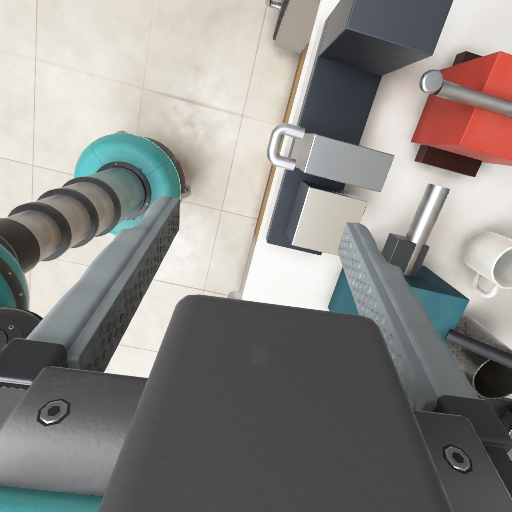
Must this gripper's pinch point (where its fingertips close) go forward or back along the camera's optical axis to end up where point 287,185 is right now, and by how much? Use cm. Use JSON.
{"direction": "forward", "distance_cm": 43.4}

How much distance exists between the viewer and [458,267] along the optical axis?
27.76 inches

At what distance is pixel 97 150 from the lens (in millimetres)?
1080

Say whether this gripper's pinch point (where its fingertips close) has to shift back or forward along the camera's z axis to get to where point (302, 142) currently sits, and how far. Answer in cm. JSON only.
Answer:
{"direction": "forward", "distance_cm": 33.1}

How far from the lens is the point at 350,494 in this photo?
0.03 m

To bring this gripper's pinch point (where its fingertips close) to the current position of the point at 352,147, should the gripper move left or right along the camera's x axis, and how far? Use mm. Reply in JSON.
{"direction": "right", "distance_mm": 121}

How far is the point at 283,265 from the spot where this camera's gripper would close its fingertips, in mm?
528

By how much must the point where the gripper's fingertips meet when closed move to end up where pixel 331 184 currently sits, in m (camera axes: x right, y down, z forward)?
(0.133, -0.113, 0.436)

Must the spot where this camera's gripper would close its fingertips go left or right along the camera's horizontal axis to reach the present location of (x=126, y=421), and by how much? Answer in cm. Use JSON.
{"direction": "left", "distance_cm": 2.4}

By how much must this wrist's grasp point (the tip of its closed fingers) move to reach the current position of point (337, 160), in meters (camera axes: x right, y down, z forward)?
(0.103, -0.109, 0.269)

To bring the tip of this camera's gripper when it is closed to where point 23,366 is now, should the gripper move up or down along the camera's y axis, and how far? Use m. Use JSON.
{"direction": "down", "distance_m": 0.038}

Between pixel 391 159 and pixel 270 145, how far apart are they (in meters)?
0.16

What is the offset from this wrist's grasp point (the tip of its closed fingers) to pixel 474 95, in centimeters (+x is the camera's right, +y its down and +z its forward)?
(28.5, -19.6, 27.5)

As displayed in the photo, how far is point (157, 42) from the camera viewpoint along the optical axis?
1.32 meters

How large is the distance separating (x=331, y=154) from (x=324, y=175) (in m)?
0.03

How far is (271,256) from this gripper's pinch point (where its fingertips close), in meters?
0.52

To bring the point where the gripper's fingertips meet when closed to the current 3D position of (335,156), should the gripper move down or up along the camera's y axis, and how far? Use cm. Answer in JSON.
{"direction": "up", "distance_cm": 11.3}

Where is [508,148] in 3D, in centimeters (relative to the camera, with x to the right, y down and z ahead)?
(35.8, -15.2, 47.7)

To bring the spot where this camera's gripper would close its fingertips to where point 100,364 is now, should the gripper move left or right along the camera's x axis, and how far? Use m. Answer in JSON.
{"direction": "left", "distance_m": 0.044}

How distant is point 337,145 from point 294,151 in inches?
5.25
